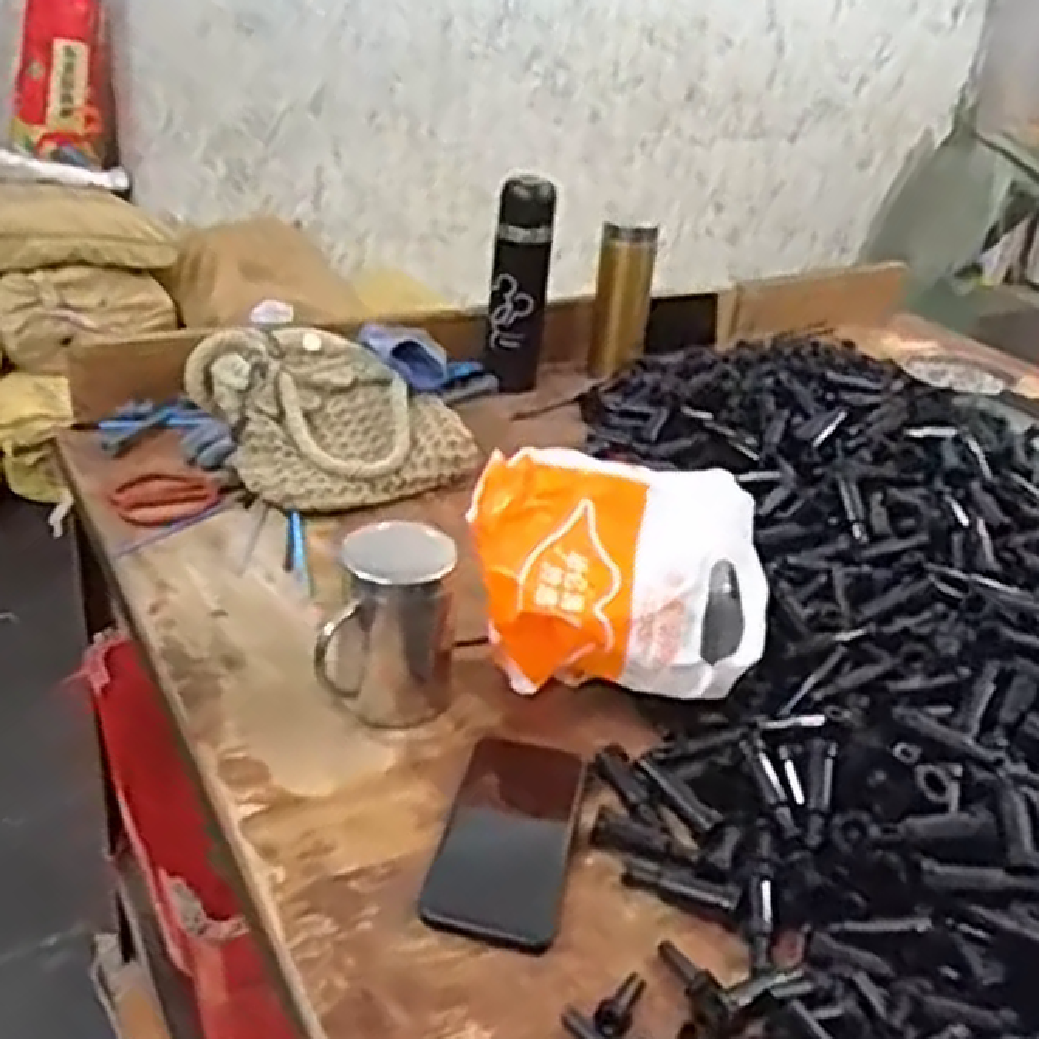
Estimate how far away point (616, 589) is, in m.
0.720
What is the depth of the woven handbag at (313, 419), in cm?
108.8
